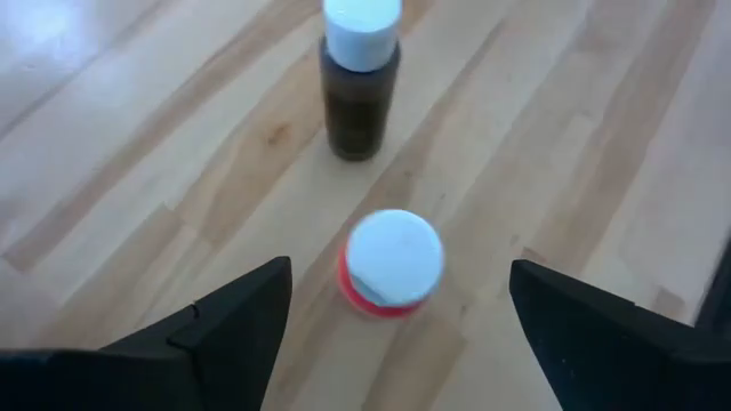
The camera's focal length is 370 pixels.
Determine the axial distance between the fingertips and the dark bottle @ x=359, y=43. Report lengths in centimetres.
4.3
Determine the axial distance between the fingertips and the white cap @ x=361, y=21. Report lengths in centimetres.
4.2
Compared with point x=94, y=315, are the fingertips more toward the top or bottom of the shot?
top
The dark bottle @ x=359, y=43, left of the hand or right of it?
left
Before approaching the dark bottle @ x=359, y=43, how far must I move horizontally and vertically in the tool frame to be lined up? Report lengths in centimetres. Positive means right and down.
-1.4, -6.5
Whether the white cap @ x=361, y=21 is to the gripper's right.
no
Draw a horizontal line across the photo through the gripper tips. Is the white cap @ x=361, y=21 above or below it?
above
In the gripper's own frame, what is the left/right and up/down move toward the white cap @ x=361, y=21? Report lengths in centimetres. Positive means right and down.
-1.3, -7.2
